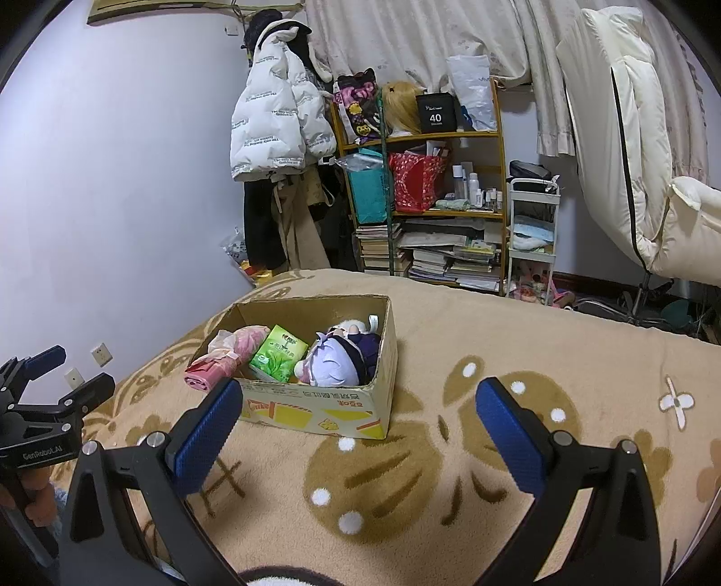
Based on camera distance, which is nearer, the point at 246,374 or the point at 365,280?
the point at 246,374

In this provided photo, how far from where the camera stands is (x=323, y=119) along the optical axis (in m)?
0.970

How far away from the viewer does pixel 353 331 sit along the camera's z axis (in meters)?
0.312

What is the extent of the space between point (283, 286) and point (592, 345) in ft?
2.291

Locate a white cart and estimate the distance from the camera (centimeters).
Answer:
(534, 235), 88.7 centimeters

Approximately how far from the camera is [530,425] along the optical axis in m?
0.069

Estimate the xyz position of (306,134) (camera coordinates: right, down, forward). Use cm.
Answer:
(-20.8, -65.2, 95.1)

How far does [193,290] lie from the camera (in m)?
1.213

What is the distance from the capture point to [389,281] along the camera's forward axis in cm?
62.4

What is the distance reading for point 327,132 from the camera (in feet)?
3.303

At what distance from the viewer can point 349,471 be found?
26.8 cm

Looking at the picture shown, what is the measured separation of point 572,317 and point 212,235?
1.454 meters

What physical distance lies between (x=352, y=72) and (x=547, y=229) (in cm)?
114.9

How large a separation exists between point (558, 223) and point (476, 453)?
1.218 m

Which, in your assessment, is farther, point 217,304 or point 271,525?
point 217,304

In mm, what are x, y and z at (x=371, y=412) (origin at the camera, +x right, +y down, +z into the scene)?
(12, 112, 261)

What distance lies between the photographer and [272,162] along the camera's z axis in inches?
34.93

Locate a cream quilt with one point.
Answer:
[640, 149]

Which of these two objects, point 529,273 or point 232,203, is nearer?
point 529,273
